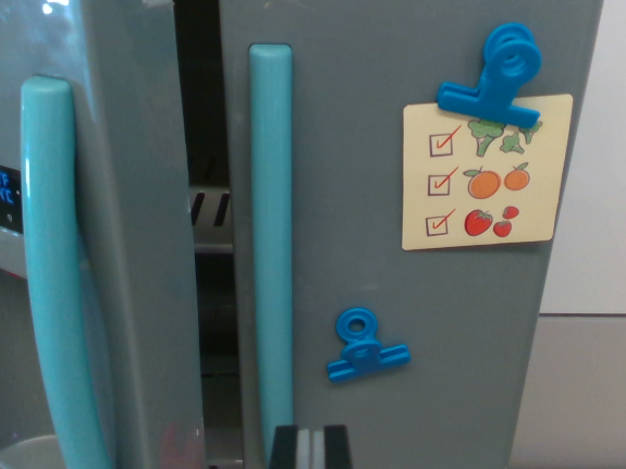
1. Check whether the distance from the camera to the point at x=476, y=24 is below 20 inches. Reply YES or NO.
YES
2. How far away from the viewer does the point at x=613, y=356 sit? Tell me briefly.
Measured from the camera, the point at x=613, y=356 is 685 millimetres away.
